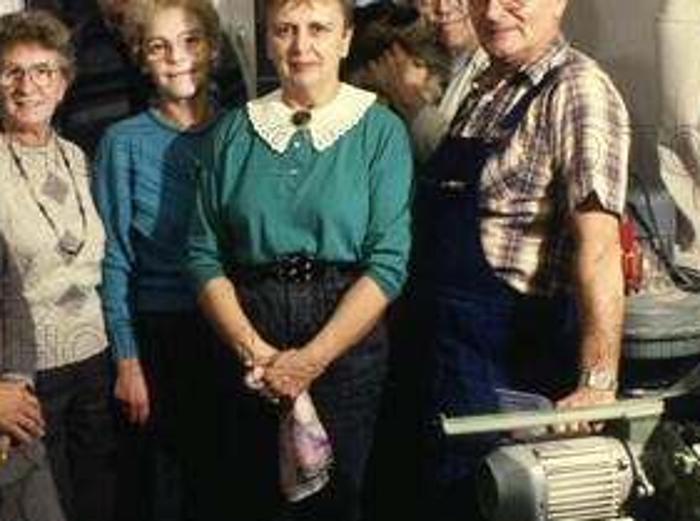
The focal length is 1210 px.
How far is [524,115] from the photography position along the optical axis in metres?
2.15

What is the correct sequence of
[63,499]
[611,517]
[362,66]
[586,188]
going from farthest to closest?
[362,66] → [63,499] → [586,188] → [611,517]

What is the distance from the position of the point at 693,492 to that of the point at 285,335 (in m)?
0.89

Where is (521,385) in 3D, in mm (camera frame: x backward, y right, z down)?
(-2225, 304, 223)

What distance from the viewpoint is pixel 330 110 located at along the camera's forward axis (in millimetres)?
2347

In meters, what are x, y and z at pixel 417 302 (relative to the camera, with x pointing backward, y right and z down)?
(-2.39, 0.13, 0.08)

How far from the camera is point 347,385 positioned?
7.72 feet

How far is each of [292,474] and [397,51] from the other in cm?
115

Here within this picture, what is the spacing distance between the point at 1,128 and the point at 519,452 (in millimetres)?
1389

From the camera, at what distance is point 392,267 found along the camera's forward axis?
2295 mm

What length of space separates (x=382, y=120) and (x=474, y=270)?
1.17 ft

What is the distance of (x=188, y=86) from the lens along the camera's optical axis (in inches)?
98.7

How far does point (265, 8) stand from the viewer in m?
2.37

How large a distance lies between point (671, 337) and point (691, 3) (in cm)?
75

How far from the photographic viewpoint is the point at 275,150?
2315 millimetres

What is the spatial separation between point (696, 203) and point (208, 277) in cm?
113

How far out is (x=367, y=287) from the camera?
89.3 inches

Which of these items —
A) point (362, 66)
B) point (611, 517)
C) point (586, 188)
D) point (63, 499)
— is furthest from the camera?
point (362, 66)

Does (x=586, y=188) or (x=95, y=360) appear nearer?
(x=586, y=188)

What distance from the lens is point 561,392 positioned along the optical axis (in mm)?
2261

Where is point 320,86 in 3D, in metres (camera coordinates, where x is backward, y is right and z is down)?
(-2.34, -0.06, -0.33)

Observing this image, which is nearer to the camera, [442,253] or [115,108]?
[442,253]
